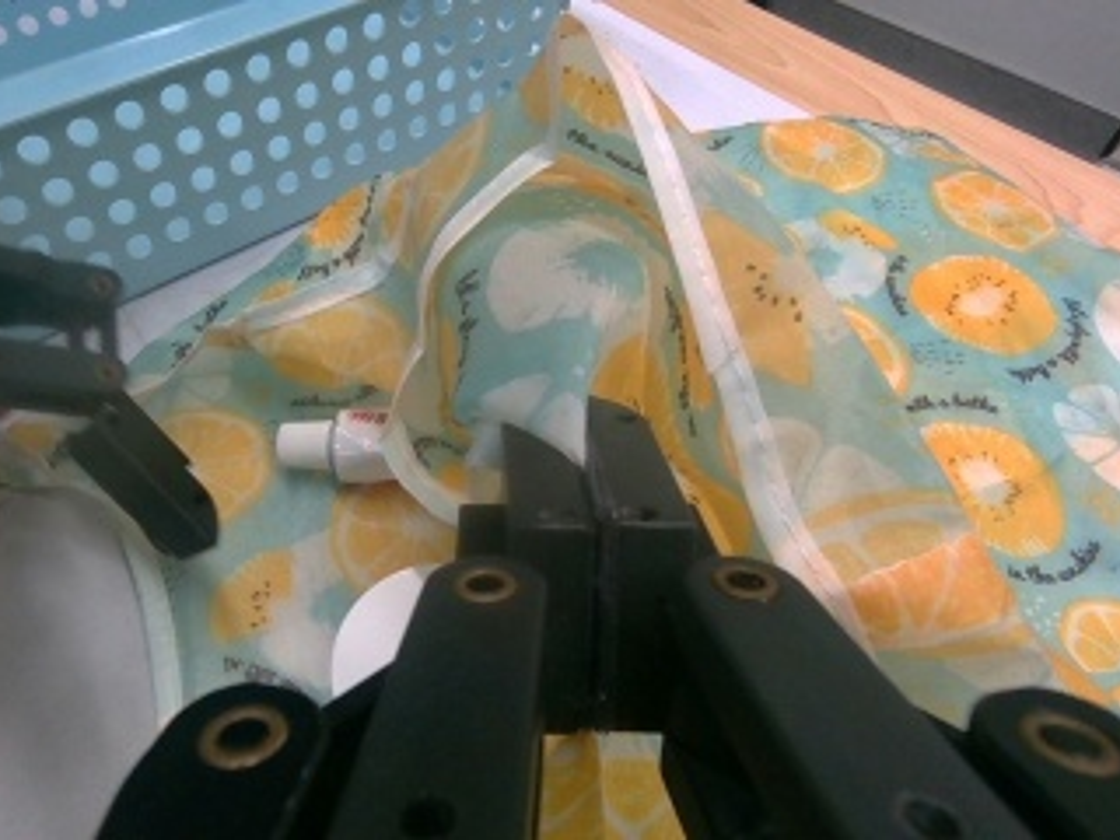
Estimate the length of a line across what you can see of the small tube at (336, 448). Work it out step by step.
Physical size ≈ 1.7 cm
Edges: (336, 418), (336, 477)
Size in pixels = 477 - 418 = 59 px
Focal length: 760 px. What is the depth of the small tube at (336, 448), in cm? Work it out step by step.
Distance from the camera = focal length · physical size / size in pixels = 760 · 1.7 / 59 = 21.9 cm
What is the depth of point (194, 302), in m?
0.284
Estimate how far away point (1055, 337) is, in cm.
26.4
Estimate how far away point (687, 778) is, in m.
0.070
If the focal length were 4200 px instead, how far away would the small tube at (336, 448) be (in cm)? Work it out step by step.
Distance from the camera = focal length · physical size / size in pixels = 4200 · 1.7 / 59 = 121.0 cm
